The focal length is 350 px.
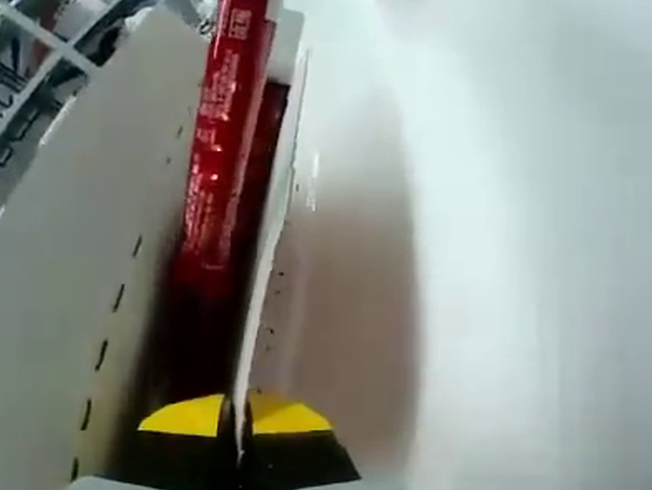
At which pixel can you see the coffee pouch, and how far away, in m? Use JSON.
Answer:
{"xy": [224, 148], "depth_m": 0.114}

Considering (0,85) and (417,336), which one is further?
(0,85)

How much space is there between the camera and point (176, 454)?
6.7cm

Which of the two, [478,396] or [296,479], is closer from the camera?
[296,479]

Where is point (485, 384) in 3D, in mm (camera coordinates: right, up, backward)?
(79, -65, -146)

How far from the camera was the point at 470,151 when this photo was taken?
0.208 m

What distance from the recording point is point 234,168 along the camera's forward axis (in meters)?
0.118

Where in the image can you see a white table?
(556, 198)

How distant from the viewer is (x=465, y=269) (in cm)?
18.0

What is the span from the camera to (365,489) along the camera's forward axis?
61 millimetres

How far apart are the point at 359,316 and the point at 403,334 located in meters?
0.032

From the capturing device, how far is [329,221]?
0.826 feet

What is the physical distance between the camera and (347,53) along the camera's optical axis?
1.129 feet

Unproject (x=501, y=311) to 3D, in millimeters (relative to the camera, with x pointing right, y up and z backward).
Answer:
(90, -33, -158)

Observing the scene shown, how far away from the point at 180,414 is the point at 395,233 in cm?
16.4

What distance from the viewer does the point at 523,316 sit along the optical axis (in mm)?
151

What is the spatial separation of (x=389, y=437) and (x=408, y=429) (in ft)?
0.037

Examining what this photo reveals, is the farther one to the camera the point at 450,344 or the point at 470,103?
the point at 470,103

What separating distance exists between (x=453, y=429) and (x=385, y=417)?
0.038 metres
